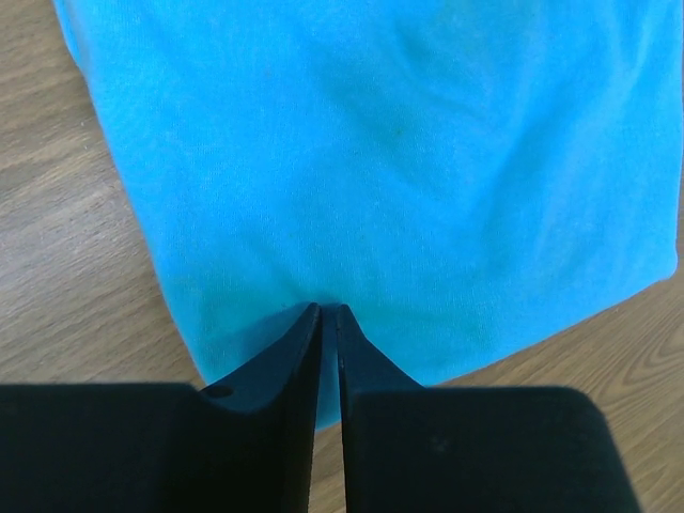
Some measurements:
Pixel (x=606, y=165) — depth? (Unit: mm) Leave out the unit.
180
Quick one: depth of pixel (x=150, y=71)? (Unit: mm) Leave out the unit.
119
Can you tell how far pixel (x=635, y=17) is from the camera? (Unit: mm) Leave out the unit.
171
